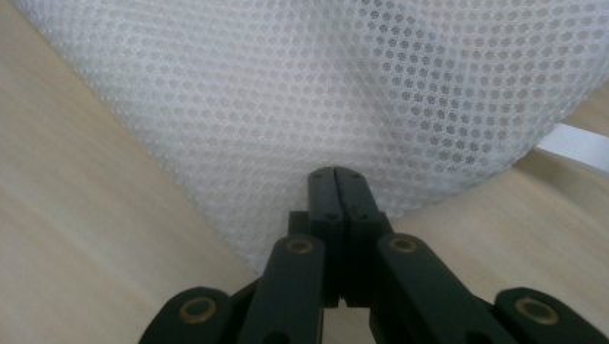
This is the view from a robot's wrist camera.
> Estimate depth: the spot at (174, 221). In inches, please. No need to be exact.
About 5 inches.
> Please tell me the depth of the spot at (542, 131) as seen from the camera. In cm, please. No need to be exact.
About 9 centimetres.
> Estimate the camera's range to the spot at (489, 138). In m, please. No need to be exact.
About 0.10 metres.
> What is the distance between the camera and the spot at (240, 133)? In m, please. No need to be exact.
About 0.10 metres.
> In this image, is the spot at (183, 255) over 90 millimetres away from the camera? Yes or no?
Yes.
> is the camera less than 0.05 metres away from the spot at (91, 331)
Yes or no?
No.
